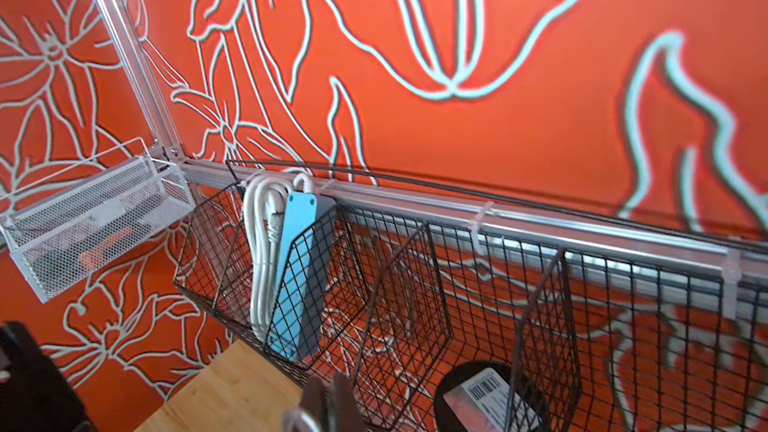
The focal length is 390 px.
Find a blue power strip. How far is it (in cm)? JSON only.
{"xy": [303, 263], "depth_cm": 39.2}
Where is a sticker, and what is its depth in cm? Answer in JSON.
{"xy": [477, 399], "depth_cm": 30.6}
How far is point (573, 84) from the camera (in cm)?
25.3
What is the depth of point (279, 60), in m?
0.456
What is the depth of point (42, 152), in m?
0.660
